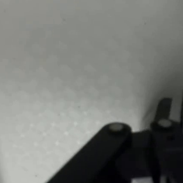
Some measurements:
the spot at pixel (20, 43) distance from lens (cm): 21.9
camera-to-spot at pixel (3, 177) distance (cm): 27.0
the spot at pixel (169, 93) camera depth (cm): 21.8
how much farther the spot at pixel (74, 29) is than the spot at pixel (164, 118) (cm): 7.8
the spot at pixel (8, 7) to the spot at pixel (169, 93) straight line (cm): 12.1
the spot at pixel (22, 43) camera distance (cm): 21.9
